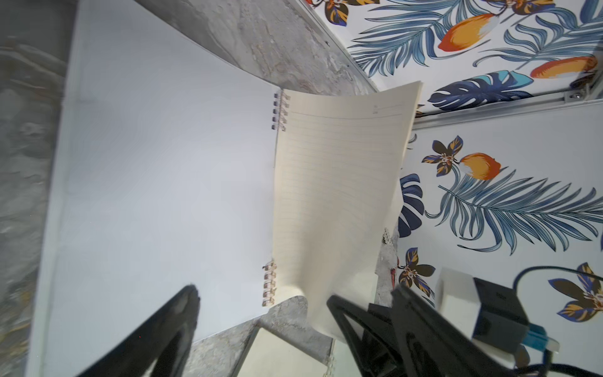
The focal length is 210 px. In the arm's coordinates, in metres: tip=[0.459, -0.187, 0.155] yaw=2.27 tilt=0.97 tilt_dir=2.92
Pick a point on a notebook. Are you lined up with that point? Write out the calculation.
Notebook: pixel (216, 176)
Going straight down, the gripper lands at: (176, 245)
Gap right in the image: about 0.035 m
Gap up in the image: about 0.060 m
Image right, in the arm's axes = (cos(yaw), sin(yaw)) = (cos(2.27), sin(2.27)) = (-0.644, 0.765)
Image up, in the arm's axes = (-sin(yaw), cos(yaw)) = (-0.765, -0.644)
Move = gap right * image right + gap up * image up = 0.035 * (-0.644, 0.765) + 0.060 * (-0.765, -0.644) = (-0.068, -0.012) m
Goal = tip + move = (0.459, -0.187) + (-0.068, -0.012) = (0.391, -0.199) m
Distance to move = sqrt((-0.068)^2 + (-0.012)^2) = 0.069 m
Lined up (within 0.02 m)? 0.069 >= 0.02, so no
